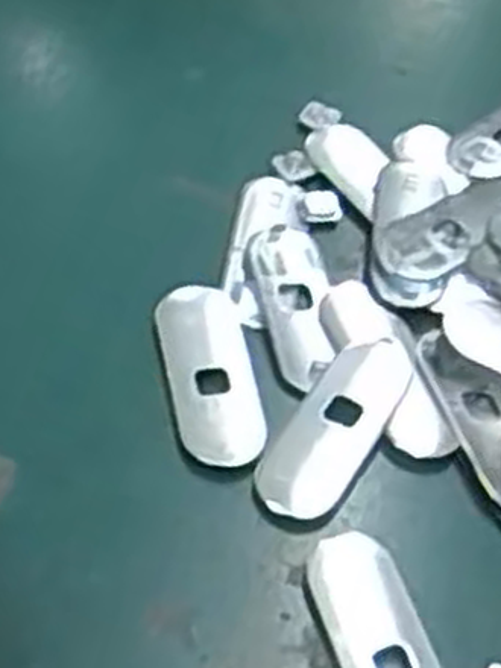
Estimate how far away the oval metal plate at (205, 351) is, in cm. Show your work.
Endpoints: (190, 285), (230, 468)
Real span ~ 4.3 cm
Span in the image = sqrt((230 - 190)**2 + (468 - 285)**2) = 187 px
Focal length ~ 1210 px
Depth = focal length * real span / span in the image = 1210 * 4.3 / 187 = 27.8 cm
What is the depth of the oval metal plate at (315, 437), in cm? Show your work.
Endpoints: (398, 341), (275, 515)
Real span ~ 4.7 cm
Span in the image = sqrt((398 - 275)**2 + (515 - 341)**2) = 213 px
Depth = focal length * real span / span in the image = 1210 * 4.7 / 213 = 26.7 cm
